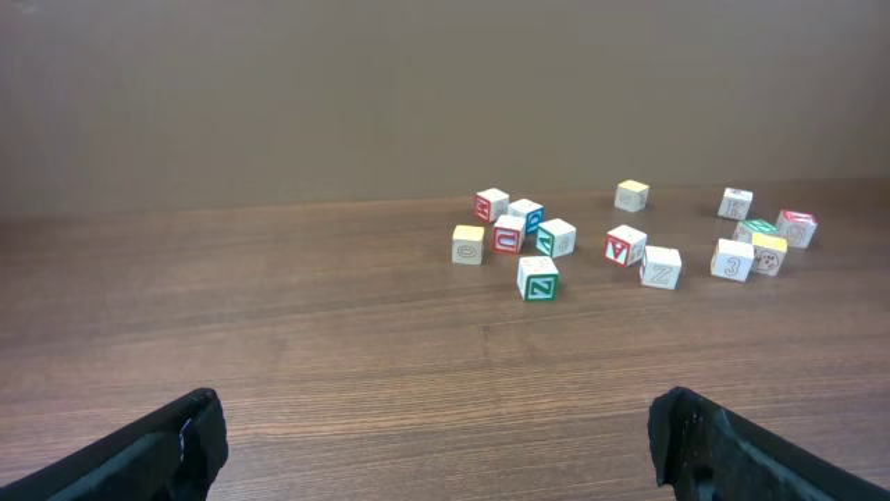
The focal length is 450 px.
### Is the pale wooden cube located at (733,252) beyond where the jaws end up after a 200 mm advance along their pointing direction? Reply YES or NO.
YES

### Sideways, where's the green-faced cube located at (538,273) compared to the fingertips? (in mm)
84 mm to the right to line up with the green-faced cube located at (538,273).

### The gripper must shift which way to line up with the white cube located at (554,242), left or right?
The white cube located at (554,242)? right.

### Could you tell me how far to the left or right the pale wooden cube located at (733,252) is from the fingers? (in mm)
Estimate: 281 mm to the right.

